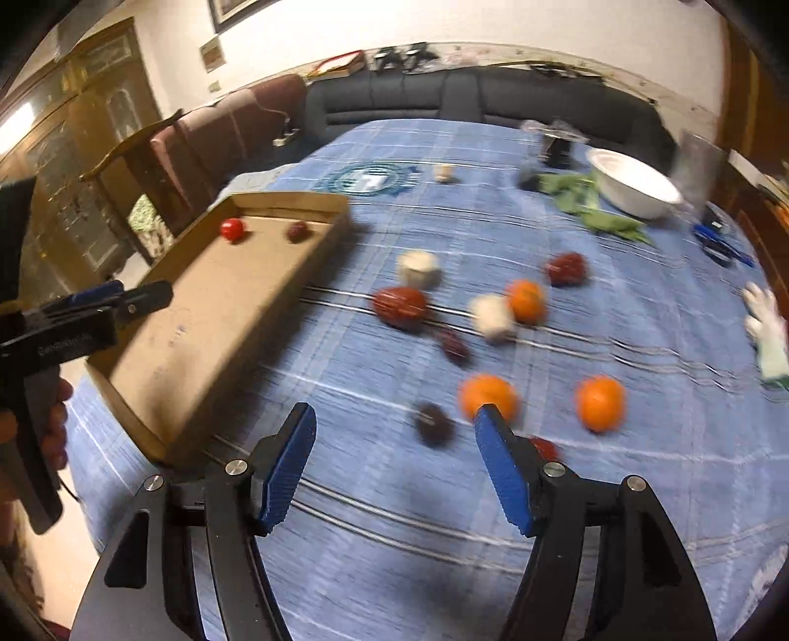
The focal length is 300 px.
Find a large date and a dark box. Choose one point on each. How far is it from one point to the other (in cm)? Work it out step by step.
Large date: at (400, 306), depth ≈ 21.3 cm
Dark box: at (557, 148), depth ≈ 35.3 cm
Gap in the image plane ≈ 36.0 cm
Depth gap = 35.3 - 21.3 = 14.0 cm
Total distance = √(gap in the image plane² + depth gap²) = √(36.0² + 14.0²) = 38.6 cm
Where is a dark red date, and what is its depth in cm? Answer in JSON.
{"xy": [297, 231], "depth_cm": 30.3}
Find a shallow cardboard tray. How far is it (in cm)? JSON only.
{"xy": [148, 424], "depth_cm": 19.1}
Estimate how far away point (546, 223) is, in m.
0.288
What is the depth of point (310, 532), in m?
0.144
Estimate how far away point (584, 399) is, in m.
0.155
